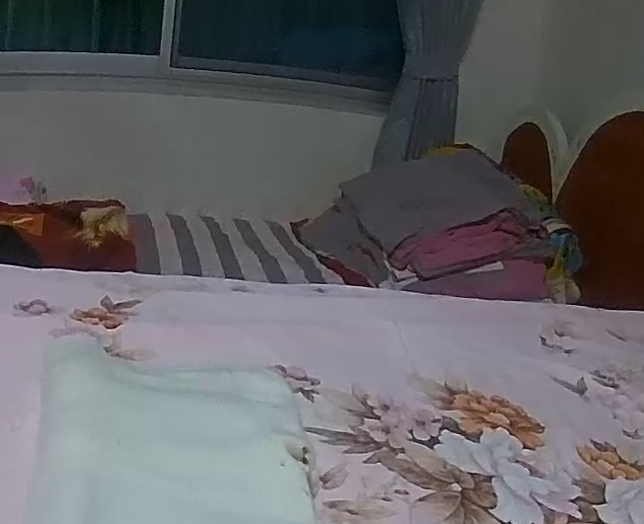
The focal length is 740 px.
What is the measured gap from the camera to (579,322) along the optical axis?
3.291 feet

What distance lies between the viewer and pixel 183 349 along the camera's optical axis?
69.1 cm

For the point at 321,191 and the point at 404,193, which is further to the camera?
the point at 321,191

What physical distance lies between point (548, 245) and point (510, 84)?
0.841 meters

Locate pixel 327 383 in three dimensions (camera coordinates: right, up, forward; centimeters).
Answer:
(0.5, -10.6, 63.8)

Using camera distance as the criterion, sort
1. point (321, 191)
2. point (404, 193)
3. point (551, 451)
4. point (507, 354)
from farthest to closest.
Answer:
point (321, 191) > point (404, 193) > point (507, 354) > point (551, 451)

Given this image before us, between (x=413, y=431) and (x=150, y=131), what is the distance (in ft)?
6.115

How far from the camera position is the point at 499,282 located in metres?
1.828

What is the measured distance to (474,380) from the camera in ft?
2.268

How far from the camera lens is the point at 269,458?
1.427 feet

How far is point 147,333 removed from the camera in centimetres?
71.1

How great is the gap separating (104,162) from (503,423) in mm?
1867

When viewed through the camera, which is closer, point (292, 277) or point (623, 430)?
point (623, 430)

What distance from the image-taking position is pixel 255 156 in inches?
93.57

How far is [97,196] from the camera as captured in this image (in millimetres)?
2239

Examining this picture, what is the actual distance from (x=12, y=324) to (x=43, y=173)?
1636mm

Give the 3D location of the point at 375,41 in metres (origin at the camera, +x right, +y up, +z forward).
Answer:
(0.197, 0.756, 2.434)
